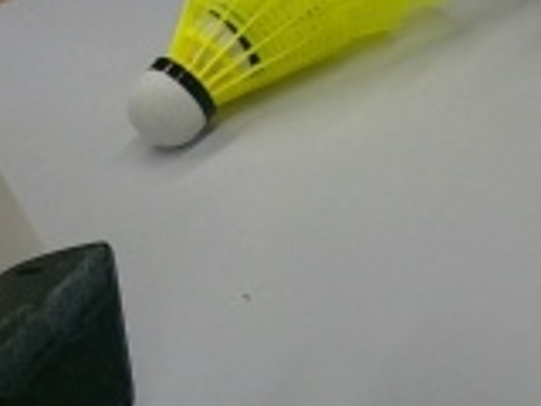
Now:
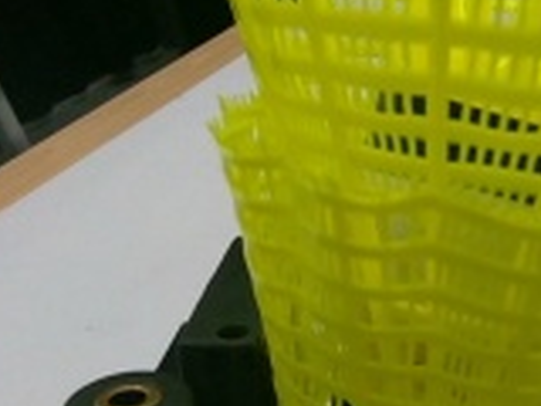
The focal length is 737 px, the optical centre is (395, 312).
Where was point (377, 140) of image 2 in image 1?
out of view
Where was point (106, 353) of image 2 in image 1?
hidden
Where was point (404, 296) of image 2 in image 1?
out of view
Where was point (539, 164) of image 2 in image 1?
out of view
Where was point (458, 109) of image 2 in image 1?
out of view
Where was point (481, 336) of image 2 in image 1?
out of view
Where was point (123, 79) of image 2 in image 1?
out of view
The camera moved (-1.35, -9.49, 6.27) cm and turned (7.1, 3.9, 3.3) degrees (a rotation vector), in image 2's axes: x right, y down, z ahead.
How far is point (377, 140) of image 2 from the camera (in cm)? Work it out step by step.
Same point in image 1: out of view, so can't triangulate
Estimated depth ≈ 5.7 cm
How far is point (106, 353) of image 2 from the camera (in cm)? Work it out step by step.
Same point in image 1: hidden, so can't triangulate
Estimated depth ≈ 28.0 cm
